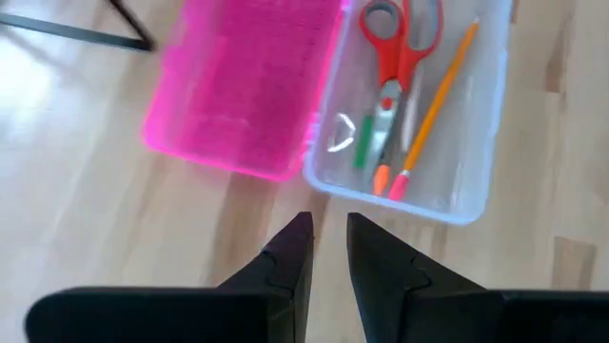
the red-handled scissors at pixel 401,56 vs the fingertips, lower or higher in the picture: higher
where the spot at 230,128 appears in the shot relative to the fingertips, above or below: above
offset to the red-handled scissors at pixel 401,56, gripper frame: 7 centimeters right / 6 centimeters up / 19 centimeters forward
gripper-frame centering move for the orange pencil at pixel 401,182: 7 centimeters right / 4 centimeters down
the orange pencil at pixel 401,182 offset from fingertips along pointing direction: 14 centimeters
